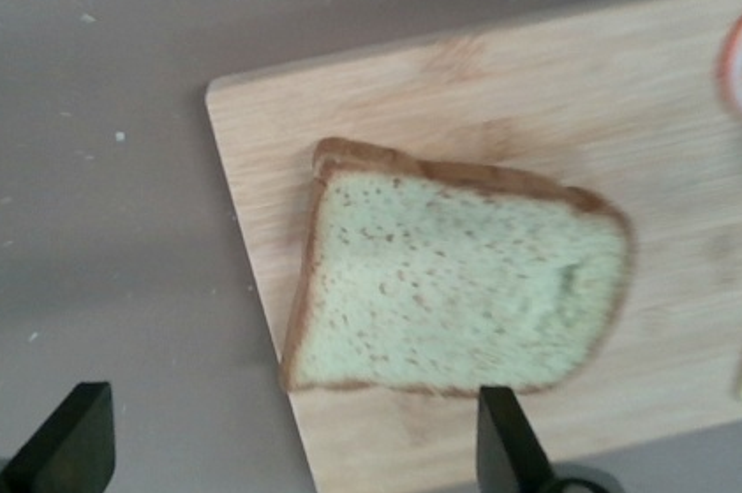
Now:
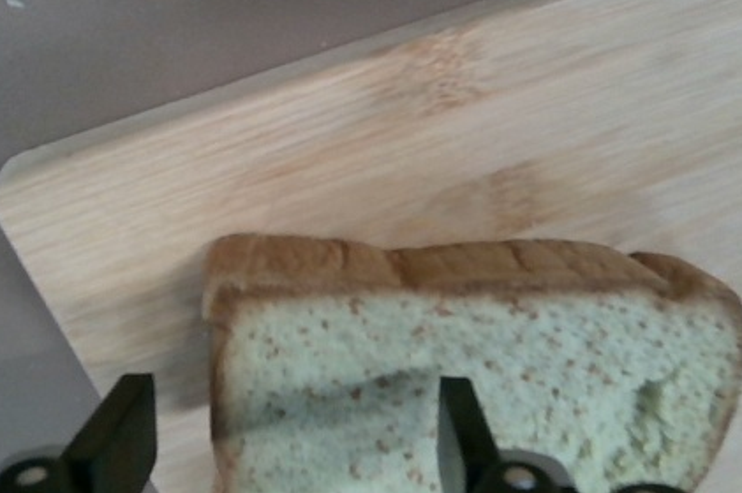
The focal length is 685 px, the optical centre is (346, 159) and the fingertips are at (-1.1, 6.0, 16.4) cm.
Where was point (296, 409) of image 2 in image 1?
[355, 241]
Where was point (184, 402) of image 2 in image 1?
[288, 237]
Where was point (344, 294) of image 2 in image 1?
[391, 174]
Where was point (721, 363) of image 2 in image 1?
[617, 261]
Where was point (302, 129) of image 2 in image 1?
[378, 81]
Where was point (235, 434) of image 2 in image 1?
[318, 250]
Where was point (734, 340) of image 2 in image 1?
[625, 246]
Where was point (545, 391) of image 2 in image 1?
[501, 258]
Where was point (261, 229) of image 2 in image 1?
[348, 136]
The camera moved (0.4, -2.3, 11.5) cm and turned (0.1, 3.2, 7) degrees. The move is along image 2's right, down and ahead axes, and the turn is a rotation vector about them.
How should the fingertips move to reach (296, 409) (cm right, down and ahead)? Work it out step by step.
In image 1: (355, 241)
Lens distortion: small
Corrected for the turn = (355, 241) rotated by (-0.1, -3.2, -7) degrees = (327, 243)
Parallax in y = 243 - 409 = -166 px
Pixels from centre = 243 - 159 = 84 px
Depth = (focal length * move down - pixels from centre * move ahead) / parallax = (685 * (-2.3) - 84 * 11.5) / (-166) = (-1575.5 - 966) / (-166) = -2541.5 / (-166) = 15.3 cm
Right of the camera = (x - centre x) * depth / focal length = (296 - 346) * 15.3 / 685 = -1.1 cm
Down from the camera = (y - centre y) * depth / focal length = (409 - 159) * 15.3 / 685 = 5.6 cm
From the fingertips = (right, down, depth) - fingertips = (-1.1, 5.6, 15.3) - (-1.1, 6.0, 16.4) = (0.0, -0.4, -1.1) cm
Would closing now pinch that exact spot? yes
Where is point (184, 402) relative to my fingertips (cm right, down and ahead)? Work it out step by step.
In image 1: (288, 237)
Lens distortion: small
Corrected for the turn = (288, 237) rotated by (-0.1, -3.2, -7) degrees = (259, 248)
Parallax in y = 248 - 402 = -154 px
Pixels from centre = 248 - 159 = 89 px
Depth = (focal length * move down - pixels from centre * move ahead) / parallax = (685 * (-2.3) - 89 * 11.5) / (-154) = (-1575.5 - 1023.5) / (-154) = -2599 / (-154) = 16.9 cm
Right of the camera = (x - centre x) * depth / focal length = (184 - 346) * 16.9 / 685 = -4.0 cm
Down from the camera = (y - centre y) * depth / focal length = (402 - 159) * 16.9 / 685 = 6.0 cm
From the fingertips = (right, down, depth) - fingertips = (-4.0, 6.0, 16.9) - (-1.1, 6.0, 16.4) = (-2.9, 0.0, 0.5) cm
Would closing now pinch that exact spot? maybe
